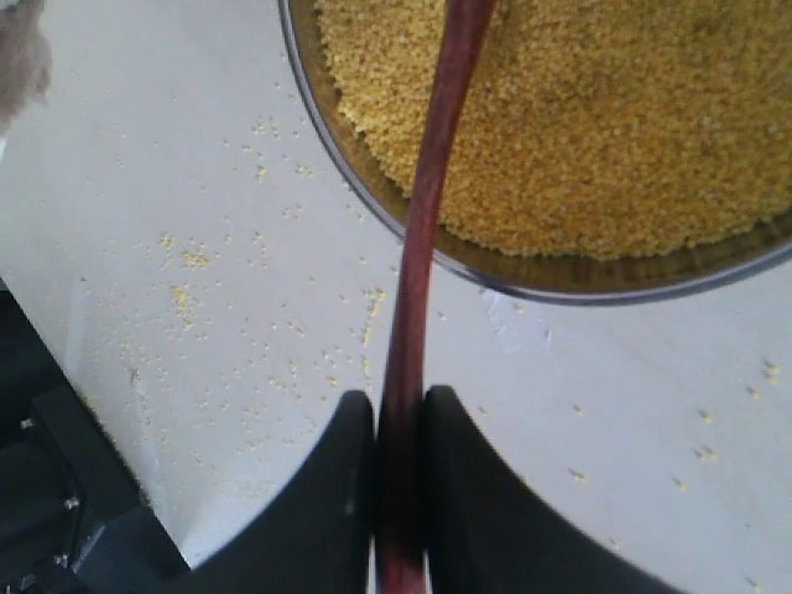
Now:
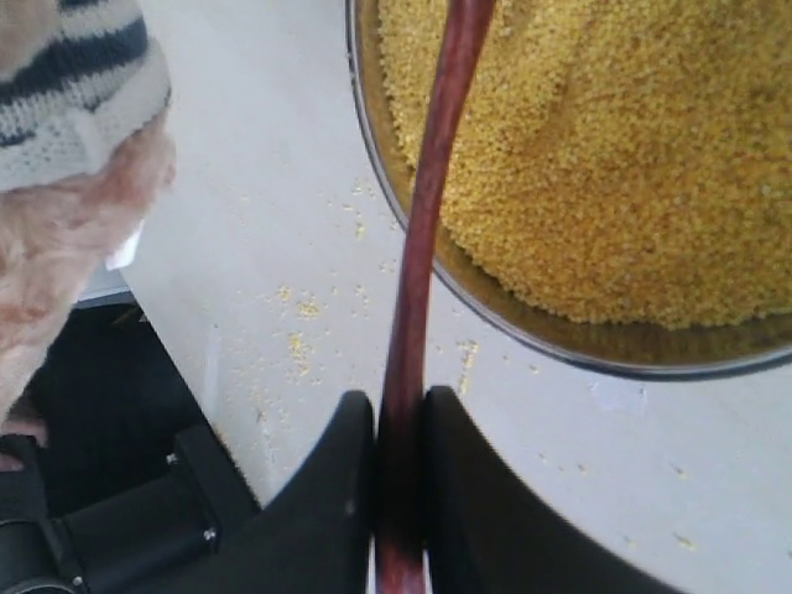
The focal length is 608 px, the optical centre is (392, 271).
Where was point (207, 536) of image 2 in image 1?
[69, 505]
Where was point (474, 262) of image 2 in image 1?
[404, 195]
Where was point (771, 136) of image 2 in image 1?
[713, 69]
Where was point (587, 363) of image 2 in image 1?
[525, 292]
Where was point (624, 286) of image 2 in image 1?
[558, 218]
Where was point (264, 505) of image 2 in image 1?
[136, 471]
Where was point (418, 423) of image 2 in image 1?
on the gripper
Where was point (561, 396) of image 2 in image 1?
[468, 343]
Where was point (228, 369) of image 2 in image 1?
[96, 326]
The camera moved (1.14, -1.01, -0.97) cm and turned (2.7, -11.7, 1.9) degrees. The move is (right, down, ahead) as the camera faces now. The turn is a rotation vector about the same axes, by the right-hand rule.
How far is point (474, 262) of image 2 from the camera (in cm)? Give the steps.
Same point in image 1: (404, 195)
Lens distortion: small
With the camera's turn undone = (404, 195) rotated by (-2.7, 11.7, -1.9) degrees = (528, 220)
Disparity in x = 528 − 474 = 54 px
Pixels from centre = 528 − 392 = 136 px
Depth = (focal length × move right − pixels from centre × move ahead) ÷ disparity = (608 × 1.14 − 136 × (-0.97)) ÷ 54 = (693.12 − (-131.92)) ÷ 54 = 825.04 ÷ 54 = 15.3 cm
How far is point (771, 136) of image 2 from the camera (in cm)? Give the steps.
Same point in image 1: (713, 69)
Lens distortion: small
With the camera's turn undone = (713, 69) rotated by (-2.7, 11.7, -1.9) degrees = (879, 60)
Disparity in x = 879 − 771 = 108 px
Pixels from centre = 879 − 392 = 487 px
Depth = (focal length × move right − pixels from centre × move ahead) ÷ disparity = (608 × 1.14 − 487 × (-0.97)) ÷ 108 = (693.12 − (-472.39)) ÷ 108 = 1165.51 ÷ 108 = 10.8 cm
